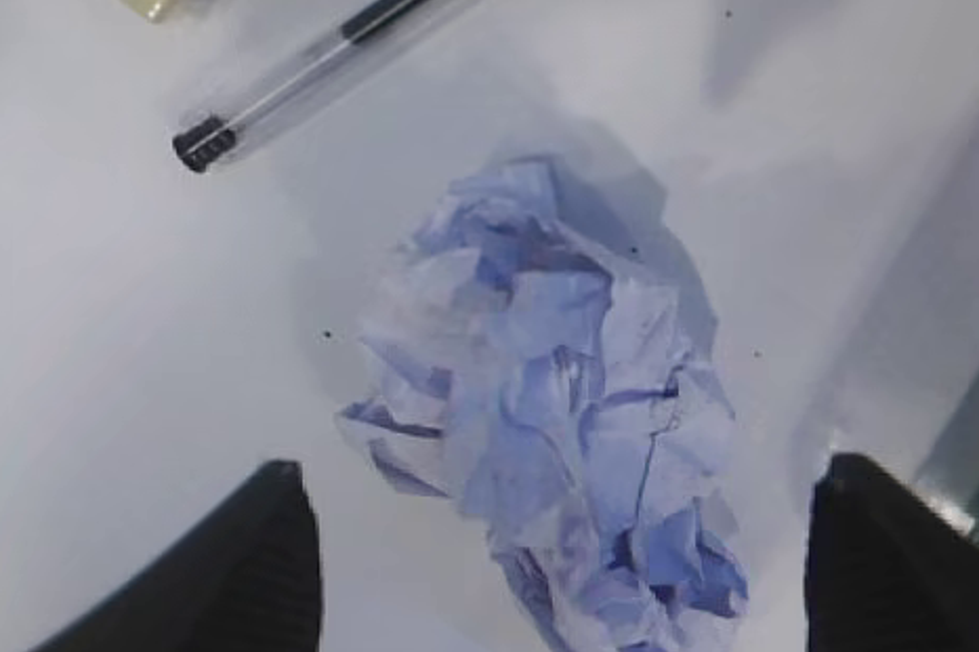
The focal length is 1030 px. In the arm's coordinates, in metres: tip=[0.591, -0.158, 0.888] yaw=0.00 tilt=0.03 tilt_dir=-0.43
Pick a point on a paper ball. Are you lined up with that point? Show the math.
Paper ball: at (555, 398)
Where the gripper would land: (544, 320)
Offset right in the picture ≈ 0.001 m
Offset up in the picture ≈ -0.008 m
Picture right, in the arm's axes = (cos(yaw), sin(yaw)) = (cos(0.00), sin(0.00)) = (1.000, 0.000)
Picture up, in the arm's axes = (-sin(yaw), cos(yaw)) = (0.000, 1.000)
Move = offset right × picture right + offset up × picture up = 0.001 × (1.000, 0.000) + (-0.008) × (0.000, 1.000) = (0.001, -0.008) m
Target = tip + move = (0.591, -0.158) + (0.001, -0.008) = (0.592, -0.166) m
Length of the move = √(0.001² + (-0.008)²) = 0.008 m
Lined up (within 0.02 m)? 0.008 < 0.02, so yes
